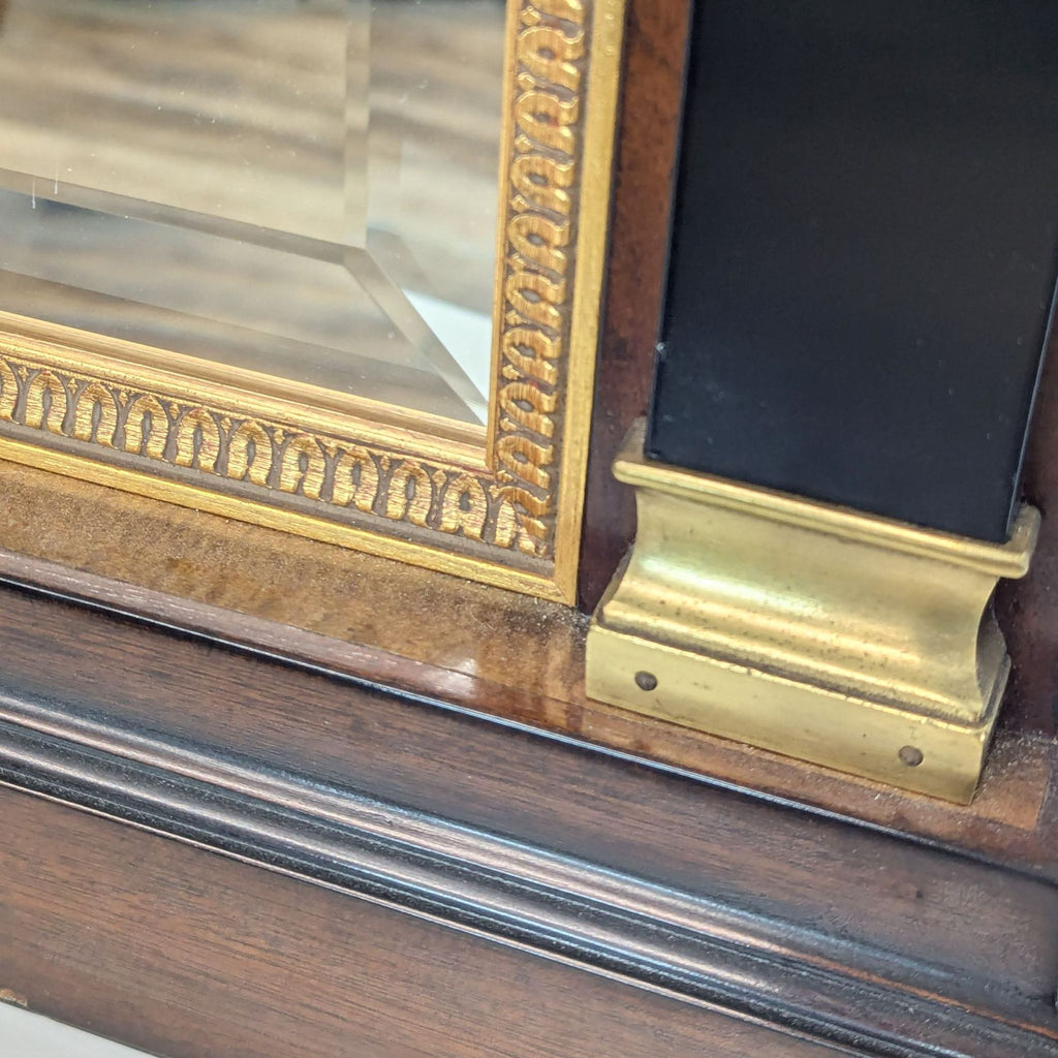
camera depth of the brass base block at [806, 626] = 376 millimetres.
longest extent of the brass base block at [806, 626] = 70 millimetres.
